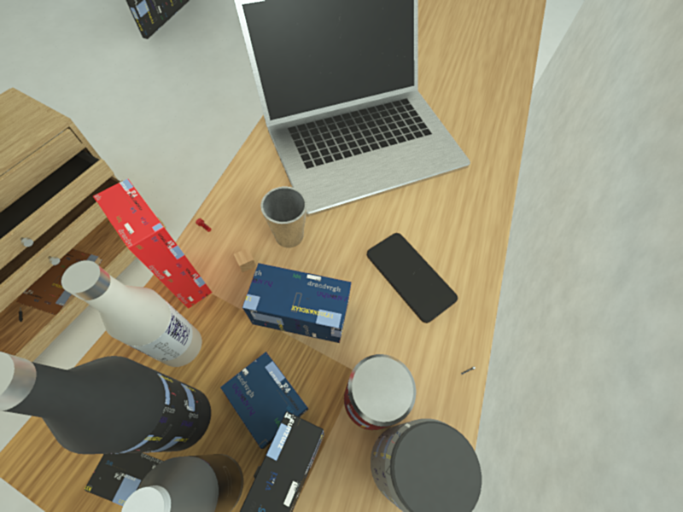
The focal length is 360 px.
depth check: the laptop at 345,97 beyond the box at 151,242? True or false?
true
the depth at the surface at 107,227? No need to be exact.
about 1403 millimetres
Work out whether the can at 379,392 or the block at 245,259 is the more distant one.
the block
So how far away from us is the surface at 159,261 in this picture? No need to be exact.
about 413 millimetres
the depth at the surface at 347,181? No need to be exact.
about 640 millimetres
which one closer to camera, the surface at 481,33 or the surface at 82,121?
the surface at 481,33
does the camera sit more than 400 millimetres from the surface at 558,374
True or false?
true
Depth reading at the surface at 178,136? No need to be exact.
about 1671 millimetres
